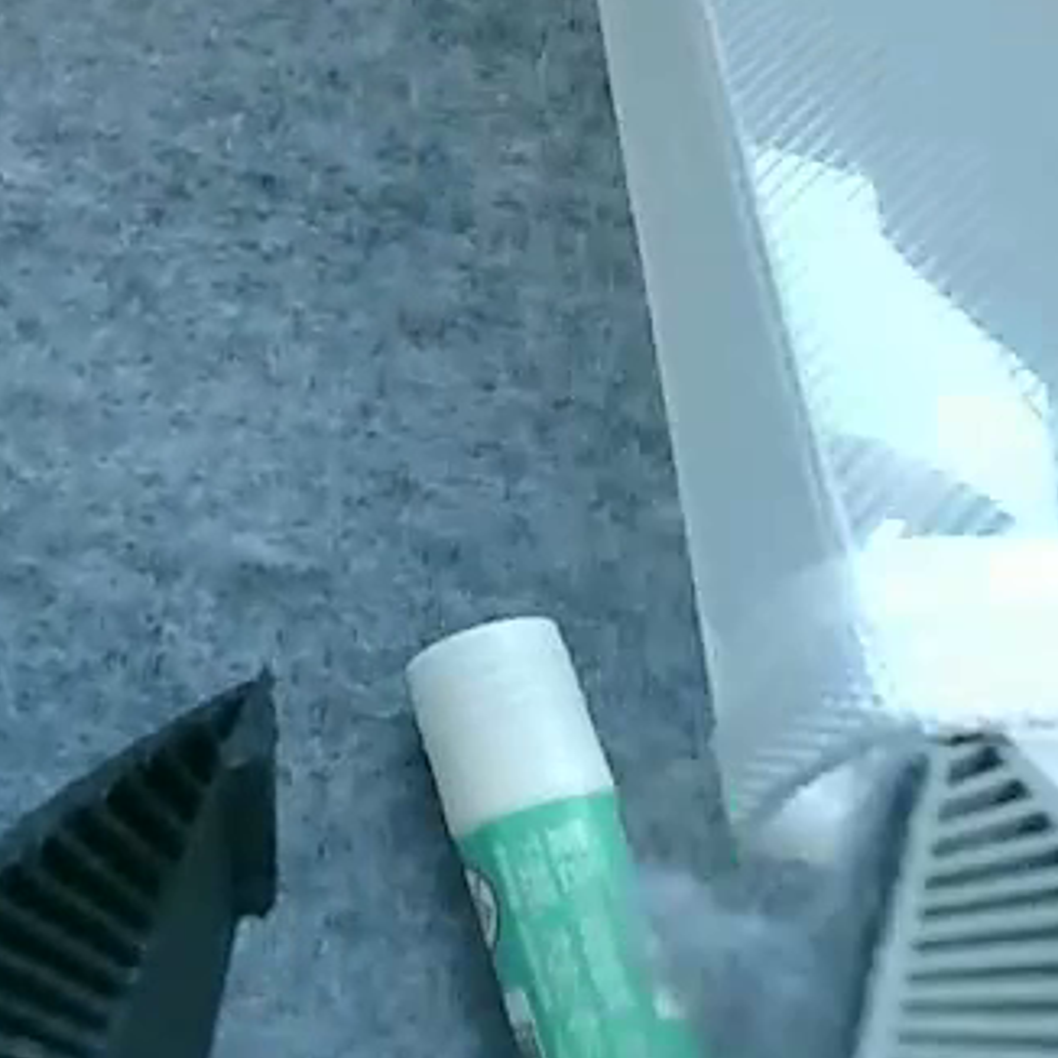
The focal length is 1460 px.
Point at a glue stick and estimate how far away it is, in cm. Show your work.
Location: (566, 1004)
Edge pixels: (501, 992), (655, 941)
Size in pixels = sqrt((655 - 501)**2 + (992 - 941)**2) = 162 px
True size ~ 1.9 cm
Depth = focal length * true size / size in pixels = 1460 * 1.9 / 162 = 17.1 cm
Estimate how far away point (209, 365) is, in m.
0.21
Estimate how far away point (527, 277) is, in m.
0.21
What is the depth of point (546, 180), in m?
0.22
